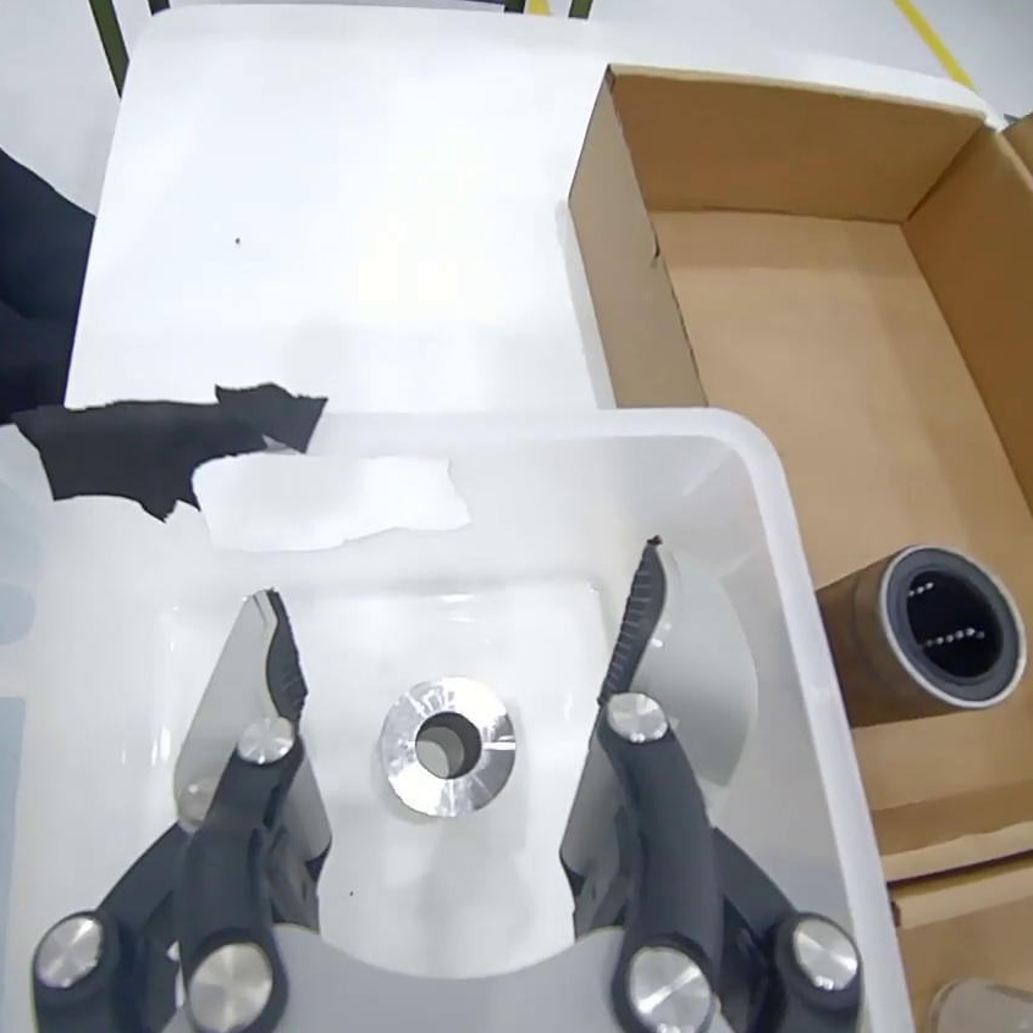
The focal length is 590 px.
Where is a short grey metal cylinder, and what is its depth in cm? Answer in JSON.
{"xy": [938, 646], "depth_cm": 18.0}
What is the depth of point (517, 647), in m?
0.224
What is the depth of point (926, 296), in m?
0.307
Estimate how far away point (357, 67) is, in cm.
32.3
